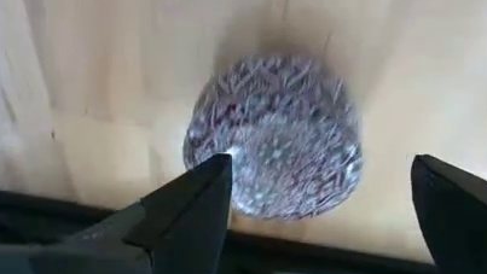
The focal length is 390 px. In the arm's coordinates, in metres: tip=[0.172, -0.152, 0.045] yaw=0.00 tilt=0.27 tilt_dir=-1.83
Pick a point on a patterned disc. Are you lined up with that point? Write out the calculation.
Patterned disc: pixel (274, 112)
Going straight down, the gripper lands at: (310, 114)
Gap right in the picture ≈ -0.012 m
Gap up in the picture ≈ 0.001 m
Picture right, in the arm's axes = (cos(yaw), sin(yaw)) = (cos(0.00), sin(0.00)) = (1.000, 0.000)
Picture up, in the arm's axes = (-sin(yaw), cos(yaw)) = (0.000, 1.000)
Move = gap right × picture right + gap up × picture up = -0.012 × (1.000, 0.000) + 0.001 × (0.000, 1.000) = (-0.012, 0.001) m
Goal = tip + move = (0.172, -0.152) + (-0.012, 0.001) = (0.160, -0.151) m
Distance to move = √((-0.012)² + 0.001²) = 0.012 m
Lined up (within 0.02 m)? 0.012 < 0.02, so yes
